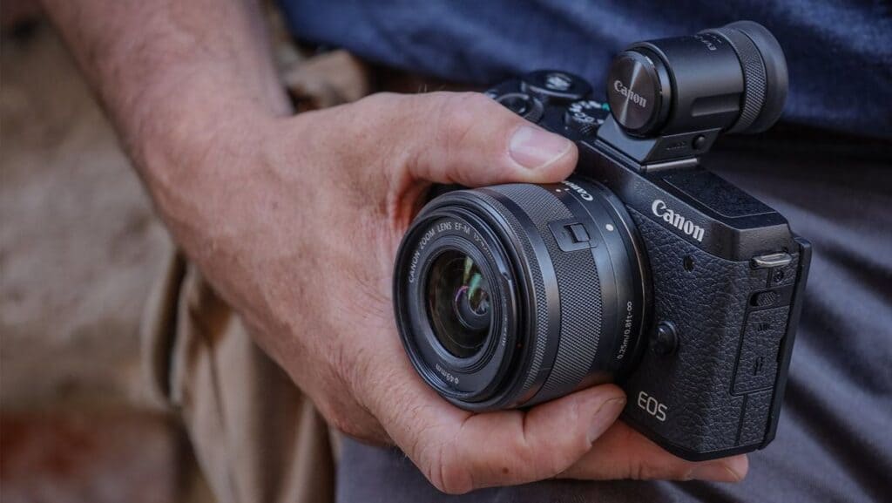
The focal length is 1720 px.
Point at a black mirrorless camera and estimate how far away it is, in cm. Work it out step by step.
Location: (619, 254)
Opposite edges: (476, 407), (783, 57)
Size in pixels = sqrt((783 - 476)^2 + (407 - 57)^2) = 466 px
True size ≈ 12.7 cm
Depth = focal length * true size / size in pixels = 1720 * 12.7 / 466 = 46.9 cm
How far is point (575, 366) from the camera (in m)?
0.466
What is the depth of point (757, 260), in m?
0.447
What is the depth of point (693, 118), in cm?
46.7
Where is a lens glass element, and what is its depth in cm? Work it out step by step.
Location: (458, 303)
Opposite edges: (450, 250), (467, 357)
Size in pixels = sqrt((467 - 450)^2 + (357 - 250)^2) = 108 px
True size ≈ 3.1 cm
Depth = focal length * true size / size in pixels = 1720 * 3.1 / 108 = 49.4 cm
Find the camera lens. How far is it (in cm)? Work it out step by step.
Location: (522, 293)
Opposite edges: (397, 318), (645, 266)
Size in pixels = sqrt((645 - 397)^2 + (318 - 266)^2) = 253 px
True size ≈ 6.9 cm
Depth = focal length * true size / size in pixels = 1720 * 6.9 / 253 = 46.9 cm
